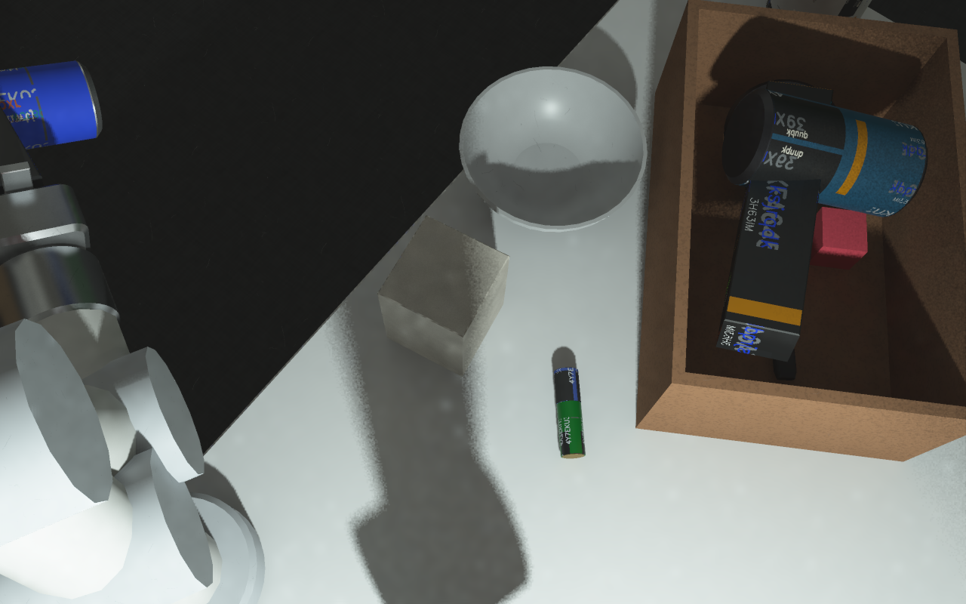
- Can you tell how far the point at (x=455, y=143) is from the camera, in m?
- Close to 1.554 m.
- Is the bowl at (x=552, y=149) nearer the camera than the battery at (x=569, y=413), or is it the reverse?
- The battery.
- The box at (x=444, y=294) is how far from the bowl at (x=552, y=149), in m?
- Estimated: 0.210 m.
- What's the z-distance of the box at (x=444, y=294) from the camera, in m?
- 0.597 m or so.
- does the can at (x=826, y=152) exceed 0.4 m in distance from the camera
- Yep.
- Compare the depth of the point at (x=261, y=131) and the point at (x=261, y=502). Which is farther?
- That's the point at (x=261, y=131).
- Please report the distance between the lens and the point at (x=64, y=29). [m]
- Estimated at 1.620 m.
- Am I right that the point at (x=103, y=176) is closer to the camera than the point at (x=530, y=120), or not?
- Nope.
